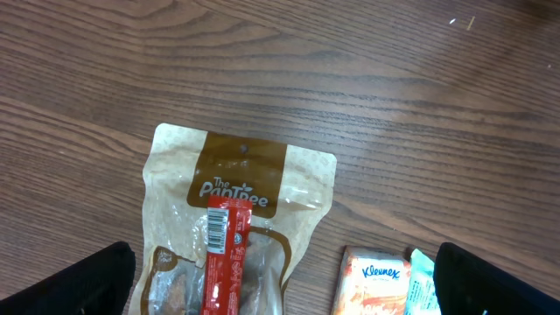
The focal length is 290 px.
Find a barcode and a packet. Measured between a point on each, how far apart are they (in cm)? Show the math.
Barcode: pixel (216, 213), depth: about 21.2 cm
Packet: pixel (374, 278), depth: about 22.3 cm
Gap in the image plane: about 13.3 cm
Depth gap = 22.3 - 21.2 = 1.1 cm
Total distance = sqrt(gap in the image plane^2 + depth gap^2) = sqrt(13.3^2 + 1.1^2) = 13.3 cm
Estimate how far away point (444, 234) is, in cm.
25.1
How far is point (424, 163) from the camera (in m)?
0.25
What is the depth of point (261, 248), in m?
0.22
